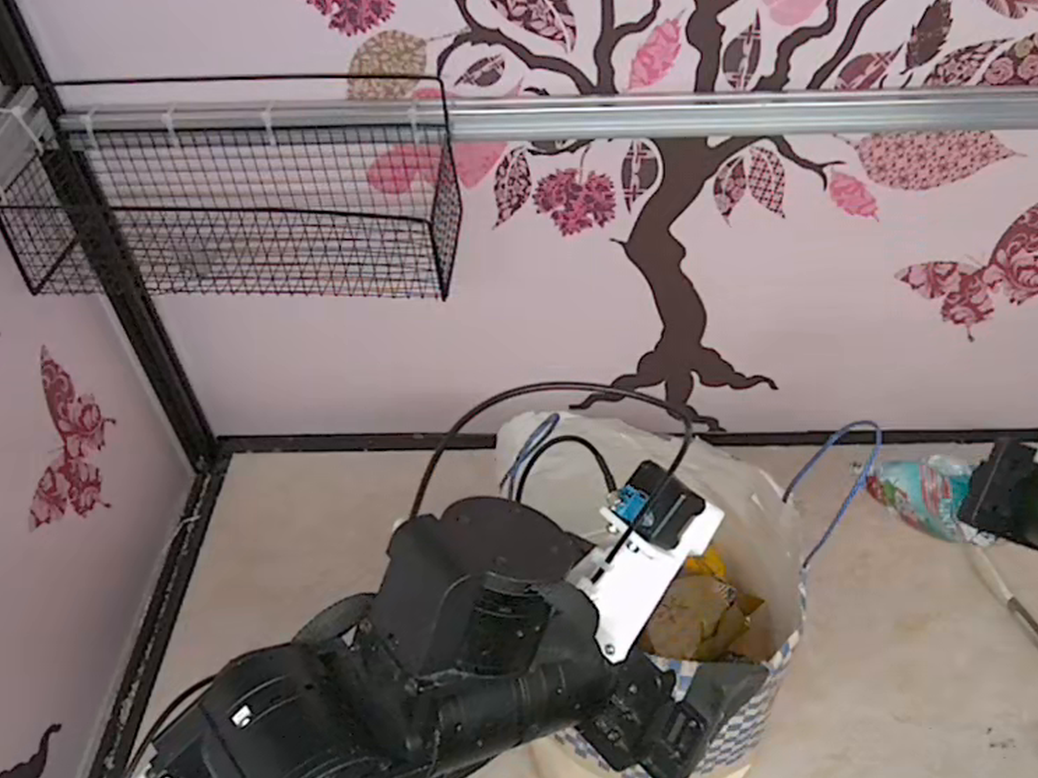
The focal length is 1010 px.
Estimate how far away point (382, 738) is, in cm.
42.6
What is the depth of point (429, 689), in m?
0.401
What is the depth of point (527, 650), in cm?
42.4
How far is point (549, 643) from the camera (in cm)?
48.3
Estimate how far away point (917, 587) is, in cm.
109.6
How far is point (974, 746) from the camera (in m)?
0.985
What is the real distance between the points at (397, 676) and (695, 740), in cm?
16.6
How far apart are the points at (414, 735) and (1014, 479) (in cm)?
46.8
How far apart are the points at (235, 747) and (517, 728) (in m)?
0.123
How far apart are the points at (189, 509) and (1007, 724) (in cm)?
97.6
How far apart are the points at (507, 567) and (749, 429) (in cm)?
89.3
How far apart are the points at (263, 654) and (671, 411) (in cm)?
88.8
